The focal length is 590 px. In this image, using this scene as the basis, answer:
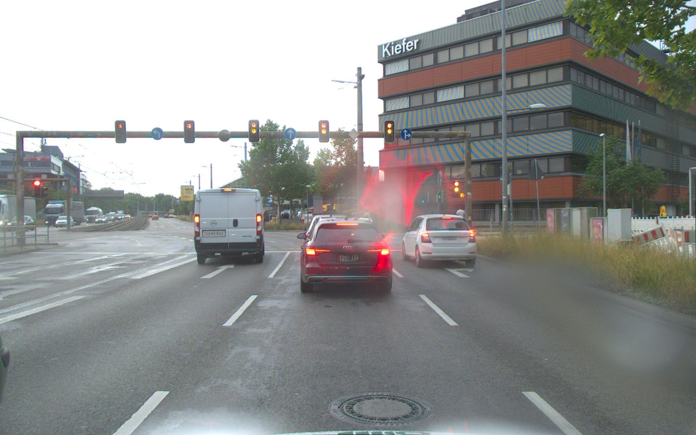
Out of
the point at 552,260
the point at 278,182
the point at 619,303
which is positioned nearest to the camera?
the point at 619,303

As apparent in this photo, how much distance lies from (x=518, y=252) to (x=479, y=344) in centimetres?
1079

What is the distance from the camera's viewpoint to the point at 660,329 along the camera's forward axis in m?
7.75

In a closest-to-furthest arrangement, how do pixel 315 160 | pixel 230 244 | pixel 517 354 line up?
pixel 517 354
pixel 230 244
pixel 315 160

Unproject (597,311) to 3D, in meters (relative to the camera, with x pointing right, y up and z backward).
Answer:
(3.86, -1.47, -9.26)

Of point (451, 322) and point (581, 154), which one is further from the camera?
point (581, 154)

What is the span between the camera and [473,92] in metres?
60.4

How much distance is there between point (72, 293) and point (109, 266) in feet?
19.0

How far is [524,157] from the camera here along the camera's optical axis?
56149mm

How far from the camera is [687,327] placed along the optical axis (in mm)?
7964

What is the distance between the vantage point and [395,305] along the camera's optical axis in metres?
9.91

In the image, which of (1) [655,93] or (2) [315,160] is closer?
(1) [655,93]

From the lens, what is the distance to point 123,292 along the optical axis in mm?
11258

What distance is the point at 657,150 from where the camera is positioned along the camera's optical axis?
70.8 meters

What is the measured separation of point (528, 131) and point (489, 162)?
4.97 m

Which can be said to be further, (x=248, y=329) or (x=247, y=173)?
(x=247, y=173)

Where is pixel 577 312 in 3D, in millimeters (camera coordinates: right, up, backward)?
(3437, -1440, -8997)

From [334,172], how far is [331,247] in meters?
42.2

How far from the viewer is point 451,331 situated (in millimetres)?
7594

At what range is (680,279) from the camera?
9.92 m

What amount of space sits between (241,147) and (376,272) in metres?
71.3

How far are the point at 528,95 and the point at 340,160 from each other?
61.9ft

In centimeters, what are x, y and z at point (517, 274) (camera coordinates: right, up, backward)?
(395, -140, -1409)
